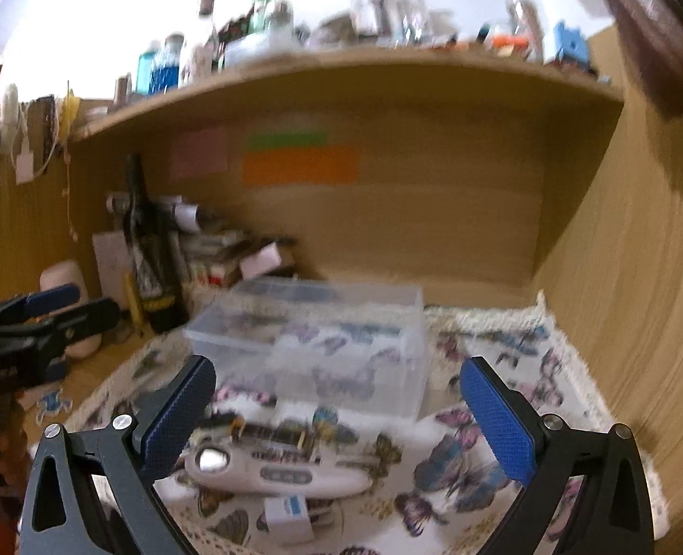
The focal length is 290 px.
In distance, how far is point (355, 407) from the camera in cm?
27.6

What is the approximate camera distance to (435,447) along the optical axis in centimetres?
23.0

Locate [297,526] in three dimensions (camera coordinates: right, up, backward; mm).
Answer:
(-29, -167, -140)

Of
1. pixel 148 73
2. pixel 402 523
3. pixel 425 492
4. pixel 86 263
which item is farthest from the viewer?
pixel 86 263

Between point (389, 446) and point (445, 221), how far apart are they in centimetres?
35.2

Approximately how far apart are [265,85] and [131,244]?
29.5 centimetres

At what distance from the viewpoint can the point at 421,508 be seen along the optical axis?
0.172 meters

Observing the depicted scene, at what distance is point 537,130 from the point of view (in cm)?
35.2

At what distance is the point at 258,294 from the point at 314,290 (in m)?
0.094

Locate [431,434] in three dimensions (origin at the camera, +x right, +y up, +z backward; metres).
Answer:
(0.089, -0.153, -0.246)

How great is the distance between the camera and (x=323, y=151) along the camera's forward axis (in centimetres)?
44.7

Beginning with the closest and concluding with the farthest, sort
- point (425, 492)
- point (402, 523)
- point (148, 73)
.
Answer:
point (402, 523) → point (425, 492) → point (148, 73)

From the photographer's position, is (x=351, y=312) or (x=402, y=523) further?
(x=351, y=312)

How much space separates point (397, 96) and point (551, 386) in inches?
16.84

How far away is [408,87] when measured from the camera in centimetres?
28.6

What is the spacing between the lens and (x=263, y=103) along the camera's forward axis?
351 mm

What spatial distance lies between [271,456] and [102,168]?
558mm

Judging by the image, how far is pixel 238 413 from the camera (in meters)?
0.271

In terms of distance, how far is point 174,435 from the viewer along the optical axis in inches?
2.70

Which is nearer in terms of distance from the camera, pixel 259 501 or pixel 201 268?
pixel 259 501

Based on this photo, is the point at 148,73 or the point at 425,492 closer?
the point at 425,492

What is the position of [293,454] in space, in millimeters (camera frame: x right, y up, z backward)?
(-43, -162, -231)

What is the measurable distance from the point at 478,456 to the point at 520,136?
451 mm
